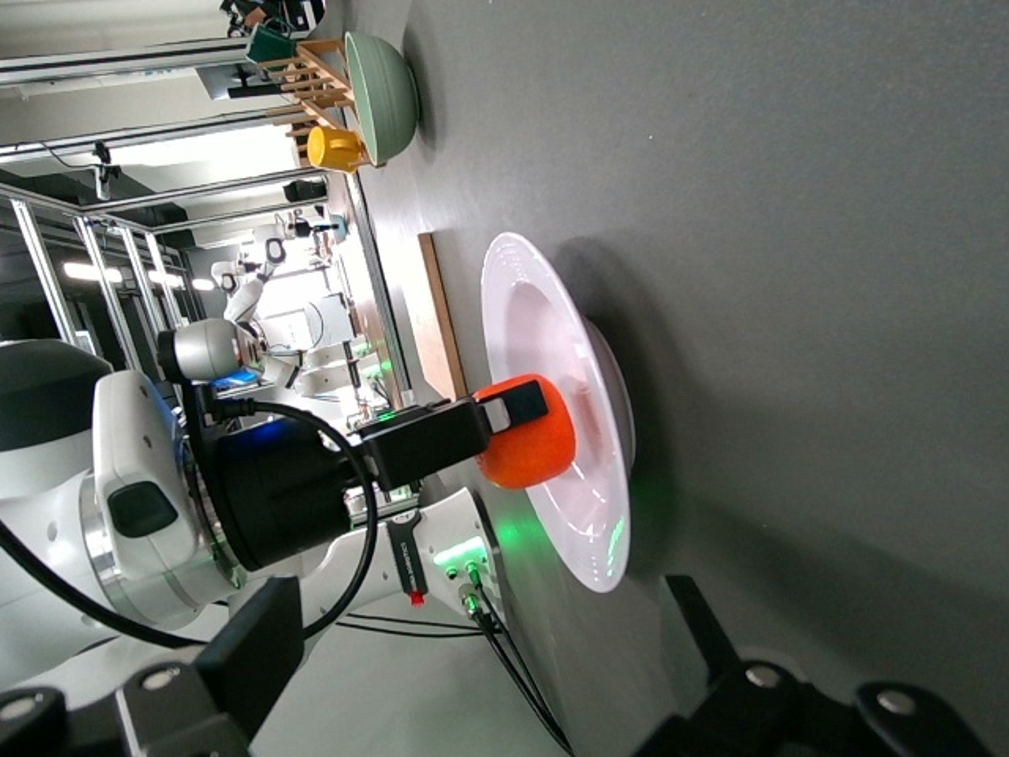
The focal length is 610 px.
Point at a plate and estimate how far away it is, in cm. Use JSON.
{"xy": [538, 331], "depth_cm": 40.7}
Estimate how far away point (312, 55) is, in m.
1.081
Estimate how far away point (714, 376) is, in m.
0.245
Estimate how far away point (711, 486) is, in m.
0.268
